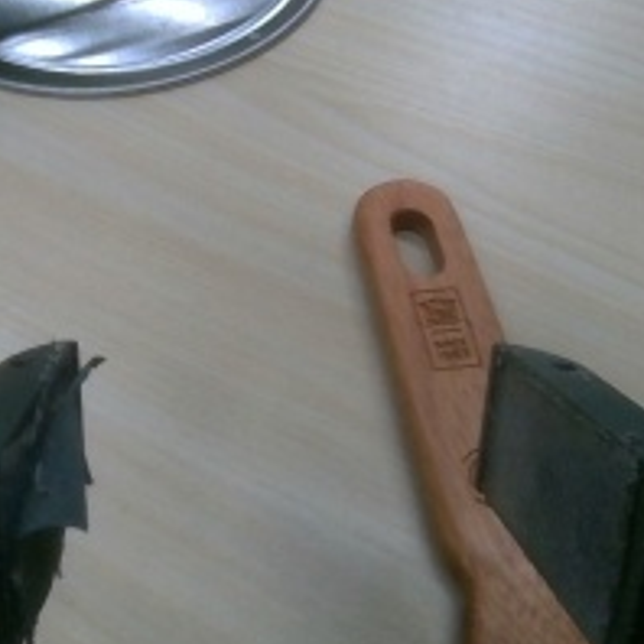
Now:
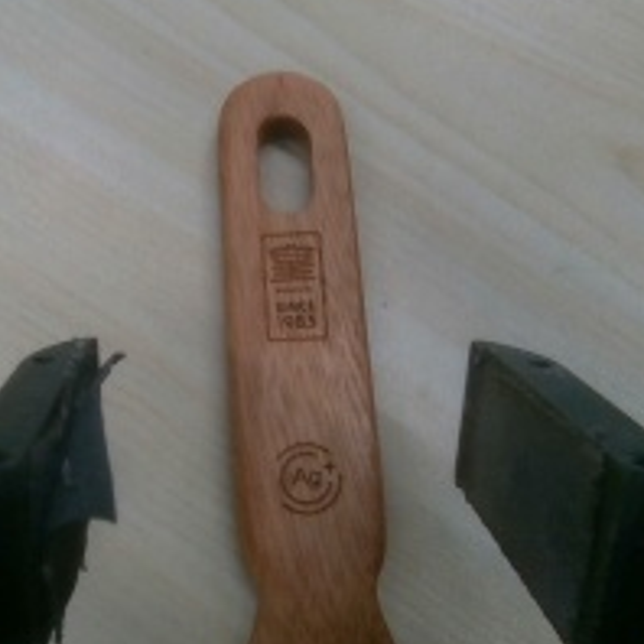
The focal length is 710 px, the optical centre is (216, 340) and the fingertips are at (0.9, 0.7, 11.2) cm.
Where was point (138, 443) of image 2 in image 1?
[328, 471]
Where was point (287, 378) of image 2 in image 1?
[456, 398]
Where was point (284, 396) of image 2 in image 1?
[457, 412]
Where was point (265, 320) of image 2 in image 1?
[427, 355]
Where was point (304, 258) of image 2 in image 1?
[448, 307]
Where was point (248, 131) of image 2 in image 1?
[382, 220]
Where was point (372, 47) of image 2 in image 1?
[461, 164]
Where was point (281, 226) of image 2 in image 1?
[424, 285]
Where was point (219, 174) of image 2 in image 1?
[359, 254]
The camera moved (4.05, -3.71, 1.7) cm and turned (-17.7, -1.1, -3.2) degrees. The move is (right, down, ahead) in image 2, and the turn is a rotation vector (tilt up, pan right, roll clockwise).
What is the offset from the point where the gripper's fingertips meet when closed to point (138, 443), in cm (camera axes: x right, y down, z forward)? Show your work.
In image 1: (328, 471)
Lens distortion: small
With the camera's turn undone = (328, 471) rotated by (17.7, 1.1, 3.2) degrees = (340, 256)
Shift in x = 340 − 138 = 202 px
Pixels from centre = 340 − 216 = 124 px
Depth = (focal length × move right − pixels from centre × move ahead) ÷ shift = (710 × 4.05 − 124 × 1.7) ÷ 202 = (2875.5 − 210.8) ÷ 202 = 2664.7 ÷ 202 = 13.2 cm
Right of the camera = (x − centre x) × depth ÷ focal length = (138 − 216) × 13.2 ÷ 710 = -1.5 cm
Down from the camera = (y − centre y) × depth ÷ focal length = (443 − 340) × 13.2 ÷ 710 = 1.9 cm
From the fingertips = (right, down, depth) − fingertips = (-1.5, 1.9, 13.2) − (0.9, 0.7, 11.2) = (-2.4, 1.2, 2.0) cm
Between the fingers? no
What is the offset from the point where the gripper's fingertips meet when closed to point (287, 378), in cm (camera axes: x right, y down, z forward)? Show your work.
In image 1: (456, 398)
Lens distortion: small
With the camera's turn undone = (456, 398) rotated by (17.7, 1.1, 3.2) degrees = (479, 190)
Shift in x = 479 − 287 = 192 px
Pixels from centre = 479 − 216 = 263 px
Depth = (focal length × move right − pixels from centre × move ahead) ÷ shift = (710 × 4.05 − 263 × 1.7) ÷ 192 = (2875.5 − 447.1) ÷ 192 = 2428.4 ÷ 192 = 12.6 cm
Right of the camera = (x − centre x) × depth ÷ focal length = (287 − 216) × 12.6 ÷ 710 = 1.3 cm
Down from the camera = (y − centre y) × depth ÷ focal length = (378 − 340) × 12.6 ÷ 710 = 0.7 cm
From the fingertips = (right, down, depth) − fingertips = (1.3, 0.7, 12.6) − (0.9, 0.7, 11.2) = (0.4, 0.0, 1.4) cm
Between the fingers? maybe
